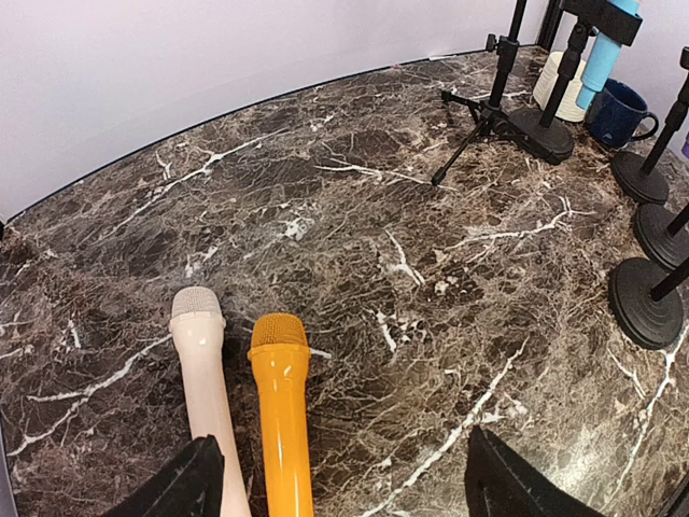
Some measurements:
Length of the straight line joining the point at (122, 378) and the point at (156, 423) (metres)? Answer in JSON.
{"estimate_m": 0.059}
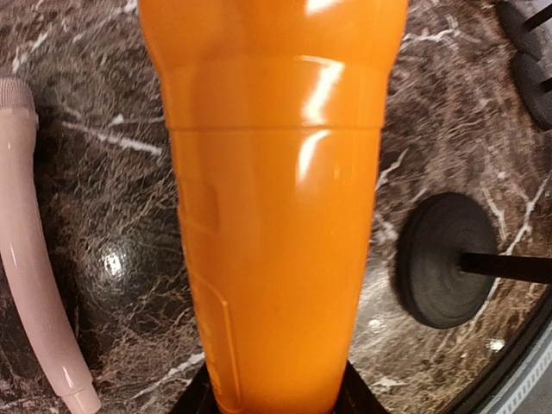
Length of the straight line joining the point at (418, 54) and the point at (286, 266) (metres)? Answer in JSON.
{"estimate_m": 0.283}
